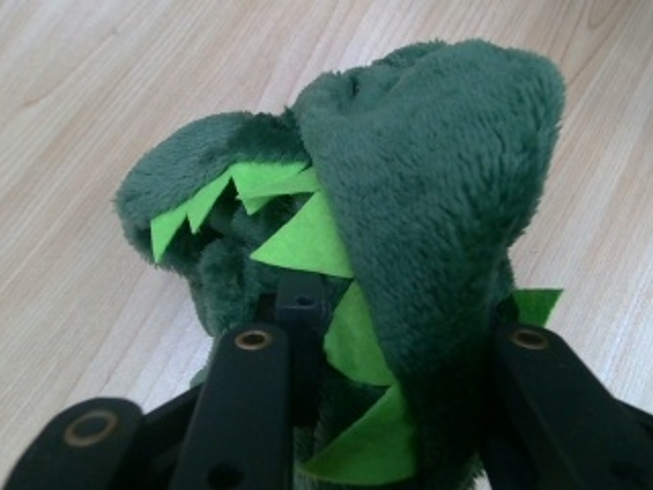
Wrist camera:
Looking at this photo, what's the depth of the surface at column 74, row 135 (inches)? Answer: 8.3 in or so.
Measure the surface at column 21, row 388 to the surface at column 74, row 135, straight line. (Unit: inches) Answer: Approximately 4.7 in.
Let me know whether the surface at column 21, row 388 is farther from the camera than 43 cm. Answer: No.
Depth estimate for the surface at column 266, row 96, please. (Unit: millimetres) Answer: It's about 220 mm away.
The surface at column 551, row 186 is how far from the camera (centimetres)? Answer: The depth is 21.8 cm.
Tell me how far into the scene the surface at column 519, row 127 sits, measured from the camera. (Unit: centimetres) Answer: I'd estimate 6.7 cm.
